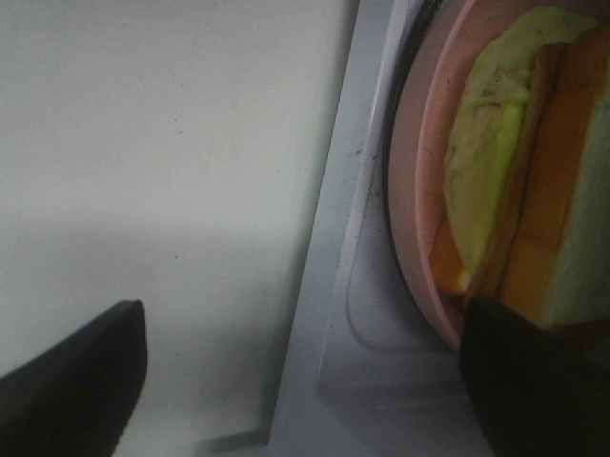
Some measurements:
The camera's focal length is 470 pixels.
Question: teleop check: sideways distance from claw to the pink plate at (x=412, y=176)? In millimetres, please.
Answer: From here, 42 mm to the right.

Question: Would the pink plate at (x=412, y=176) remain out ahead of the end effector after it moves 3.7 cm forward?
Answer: yep

